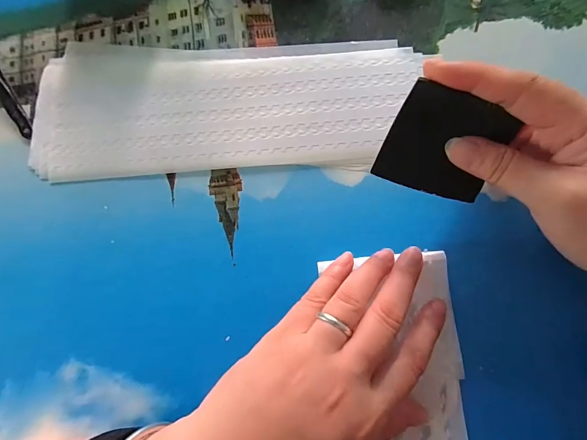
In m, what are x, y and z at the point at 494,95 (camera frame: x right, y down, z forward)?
(0.097, -0.060, 0.151)

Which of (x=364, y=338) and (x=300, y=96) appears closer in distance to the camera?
(x=364, y=338)

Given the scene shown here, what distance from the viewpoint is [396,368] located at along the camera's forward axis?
0.538 ft

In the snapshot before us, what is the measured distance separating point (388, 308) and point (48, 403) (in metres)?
0.232

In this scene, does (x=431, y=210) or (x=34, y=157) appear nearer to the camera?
(x=431, y=210)

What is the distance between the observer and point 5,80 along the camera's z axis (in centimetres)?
28.0

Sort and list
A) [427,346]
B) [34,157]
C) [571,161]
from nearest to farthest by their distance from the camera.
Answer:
[571,161], [427,346], [34,157]

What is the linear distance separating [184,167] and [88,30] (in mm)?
146

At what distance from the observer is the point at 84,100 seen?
265 millimetres

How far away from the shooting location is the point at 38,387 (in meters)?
0.239

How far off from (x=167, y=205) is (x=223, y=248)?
5.2cm

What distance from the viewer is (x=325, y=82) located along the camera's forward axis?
0.238 meters

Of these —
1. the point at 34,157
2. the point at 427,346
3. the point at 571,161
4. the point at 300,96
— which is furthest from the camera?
the point at 34,157

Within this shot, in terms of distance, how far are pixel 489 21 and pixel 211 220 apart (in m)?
0.247

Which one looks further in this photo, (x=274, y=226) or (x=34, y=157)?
(x=34, y=157)

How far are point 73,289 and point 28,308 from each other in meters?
0.033

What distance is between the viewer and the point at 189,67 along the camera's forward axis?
256 millimetres

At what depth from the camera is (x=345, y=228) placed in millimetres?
230

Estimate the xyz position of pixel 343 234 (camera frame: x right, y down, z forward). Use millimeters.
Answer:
(36, 10, 230)

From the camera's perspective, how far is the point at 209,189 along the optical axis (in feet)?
0.797

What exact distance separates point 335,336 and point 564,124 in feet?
0.492

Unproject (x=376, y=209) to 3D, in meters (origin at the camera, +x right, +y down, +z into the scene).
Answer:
(0.058, -0.007, 0.225)

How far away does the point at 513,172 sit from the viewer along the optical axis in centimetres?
15.7
